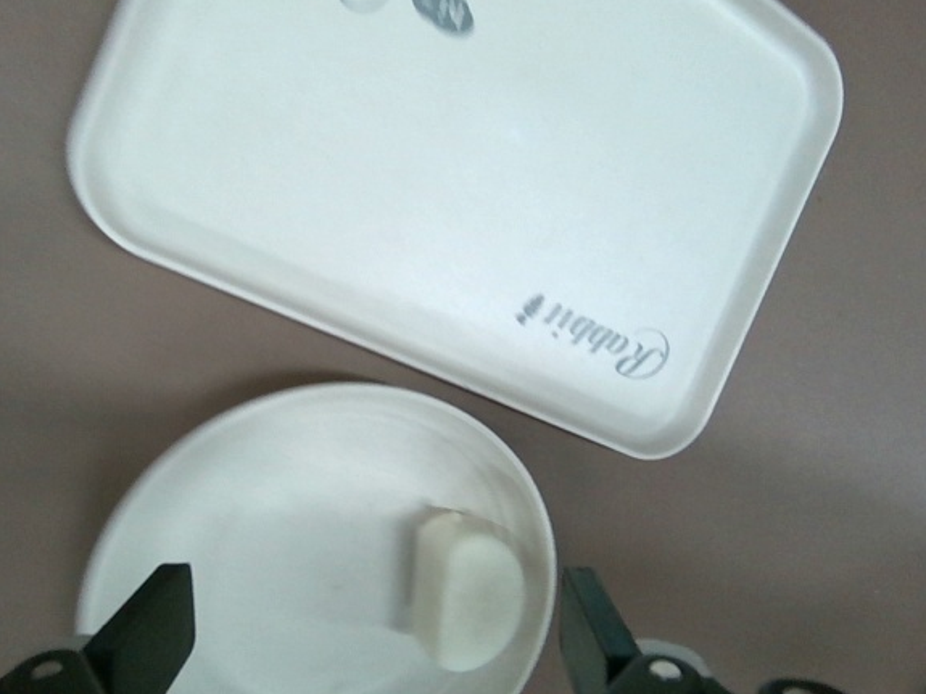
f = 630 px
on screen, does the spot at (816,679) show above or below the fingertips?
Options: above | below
below
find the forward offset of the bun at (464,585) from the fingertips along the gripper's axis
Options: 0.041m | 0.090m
0.090m
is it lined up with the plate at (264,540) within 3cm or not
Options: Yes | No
No
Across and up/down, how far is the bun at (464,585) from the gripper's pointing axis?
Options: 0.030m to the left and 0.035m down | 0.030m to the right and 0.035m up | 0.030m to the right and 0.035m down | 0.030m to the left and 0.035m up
0.030m to the right and 0.035m down
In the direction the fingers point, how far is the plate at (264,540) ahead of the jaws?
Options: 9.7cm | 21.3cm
9.7cm
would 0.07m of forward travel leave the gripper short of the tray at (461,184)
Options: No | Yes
Yes
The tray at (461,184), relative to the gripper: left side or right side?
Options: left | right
right
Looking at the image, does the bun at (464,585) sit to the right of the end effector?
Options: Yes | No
Yes
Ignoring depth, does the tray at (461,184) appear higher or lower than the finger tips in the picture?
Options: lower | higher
higher
